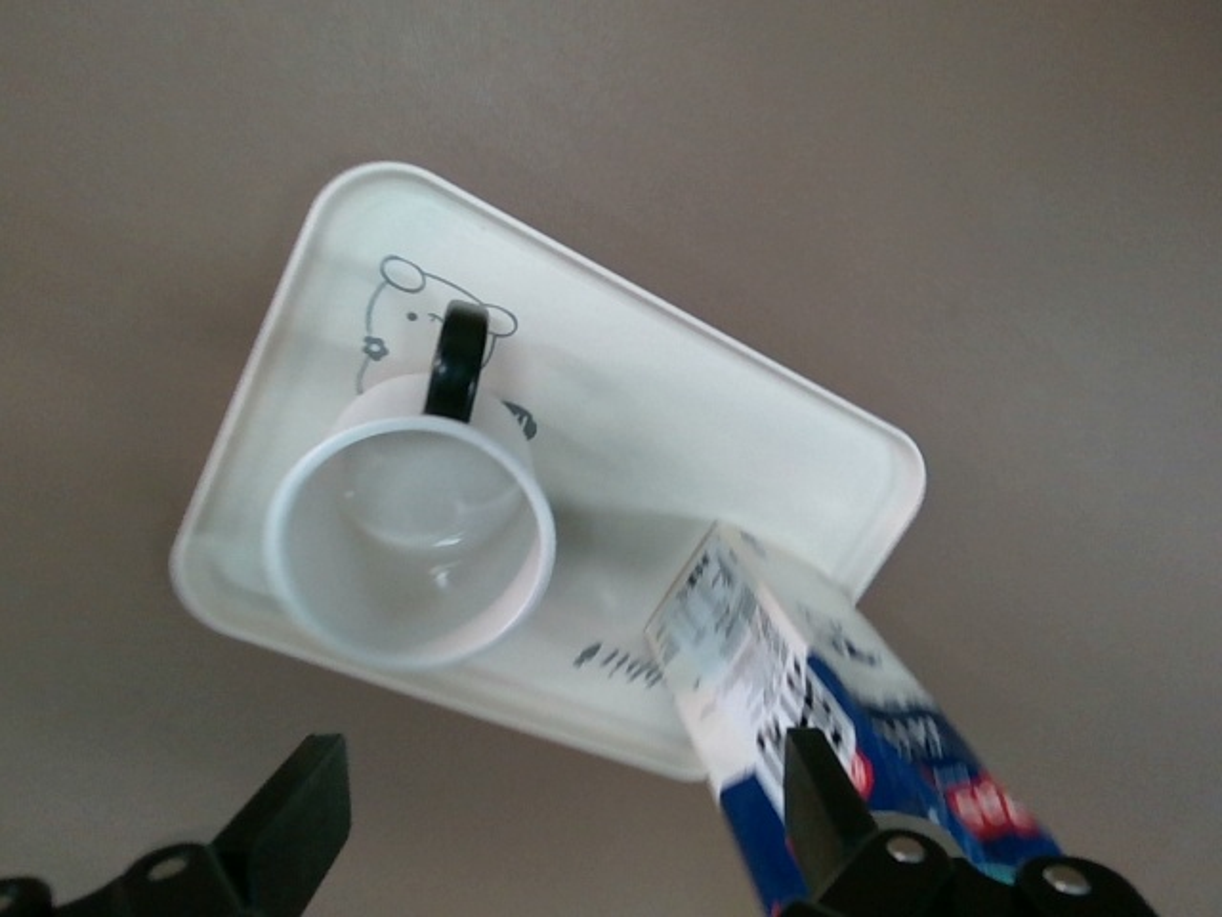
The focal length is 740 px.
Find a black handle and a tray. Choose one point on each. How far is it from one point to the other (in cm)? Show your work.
Black handle: pixel (464, 325), depth ≈ 26.4 cm
Tray: pixel (663, 428), depth ≈ 35.0 cm
Gap across the image ≈ 8.3 cm
Depth gap = 35.0 − 26.4 = 8.6 cm
Straight-line distance = √(gap across the image² + depth gap²) = √(8.3² + 8.6²) = 12.0 cm
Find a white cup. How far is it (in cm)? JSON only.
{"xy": [409, 535], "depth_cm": 34.5}
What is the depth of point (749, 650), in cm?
31.2
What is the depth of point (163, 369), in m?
0.302
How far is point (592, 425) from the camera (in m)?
0.344
